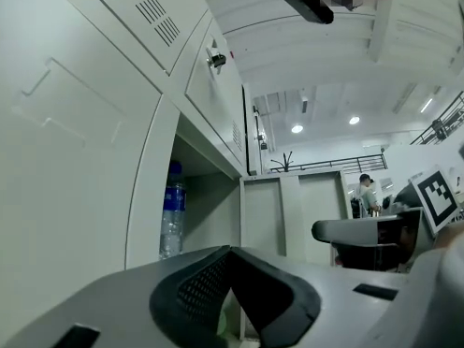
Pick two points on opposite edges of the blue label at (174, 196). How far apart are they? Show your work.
True size ≈ 4.9 cm
Edges: (174, 211), (175, 188)
Size in the image = sqrt((175 - 174)^2 + (211 - 188)^2) = 23 px
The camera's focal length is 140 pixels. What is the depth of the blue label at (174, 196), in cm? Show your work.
Distance from the camera = focal length * true size / size in the image = 140 * 4.9 / 23 = 29.8 cm
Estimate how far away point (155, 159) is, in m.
0.111
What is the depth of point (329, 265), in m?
0.245
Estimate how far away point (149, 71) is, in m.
0.104
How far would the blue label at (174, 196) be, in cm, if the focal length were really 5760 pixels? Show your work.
Distance from the camera = focal length * true size / size in the image = 5760 * 4.9 / 23 = 1227.1 cm
